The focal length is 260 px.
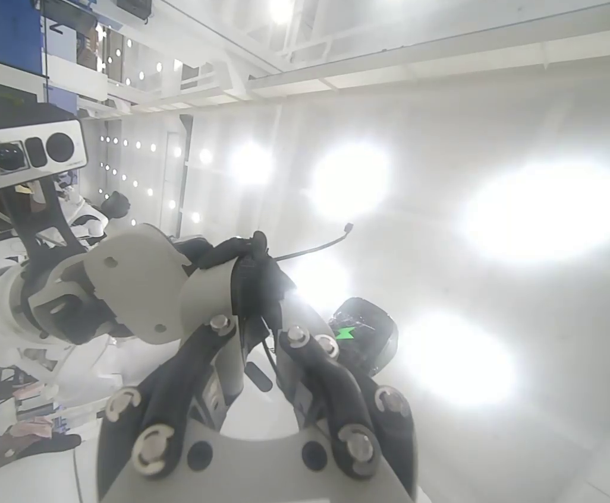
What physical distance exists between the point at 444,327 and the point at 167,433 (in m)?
3.908

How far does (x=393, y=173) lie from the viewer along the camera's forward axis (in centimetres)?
380.5

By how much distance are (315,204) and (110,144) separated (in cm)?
503.9

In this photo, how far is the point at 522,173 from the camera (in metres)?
3.009

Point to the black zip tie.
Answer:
[326, 246]

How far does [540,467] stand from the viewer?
10.034 feet

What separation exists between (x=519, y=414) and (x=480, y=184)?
2500mm

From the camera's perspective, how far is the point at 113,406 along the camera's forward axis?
6.2 centimetres

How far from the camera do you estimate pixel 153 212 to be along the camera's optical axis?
6.173 metres

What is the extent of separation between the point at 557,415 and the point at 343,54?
5003mm

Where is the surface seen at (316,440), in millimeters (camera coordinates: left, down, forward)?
(-2, 48, 65)

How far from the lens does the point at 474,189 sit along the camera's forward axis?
10.661ft

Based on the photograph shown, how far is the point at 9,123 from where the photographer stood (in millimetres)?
119

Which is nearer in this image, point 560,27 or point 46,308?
point 46,308

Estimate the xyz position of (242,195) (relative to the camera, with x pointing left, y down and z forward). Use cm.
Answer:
(136.9, -116.8, 550.7)

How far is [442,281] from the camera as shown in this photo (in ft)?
11.333

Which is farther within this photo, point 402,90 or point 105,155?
point 105,155
